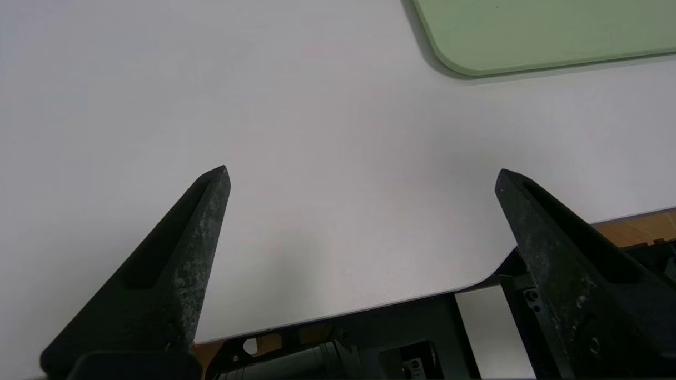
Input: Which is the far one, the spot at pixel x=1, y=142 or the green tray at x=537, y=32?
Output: The green tray at x=537, y=32 is further.
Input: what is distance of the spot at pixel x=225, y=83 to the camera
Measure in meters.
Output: I'd say 0.30 m.
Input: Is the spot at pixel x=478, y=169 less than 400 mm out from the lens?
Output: Yes.
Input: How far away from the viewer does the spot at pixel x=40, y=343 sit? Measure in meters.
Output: Depth: 0.21 m.
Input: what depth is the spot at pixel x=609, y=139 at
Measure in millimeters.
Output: The depth is 296 mm.
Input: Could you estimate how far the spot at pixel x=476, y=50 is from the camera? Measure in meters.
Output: About 0.33 m from the camera.
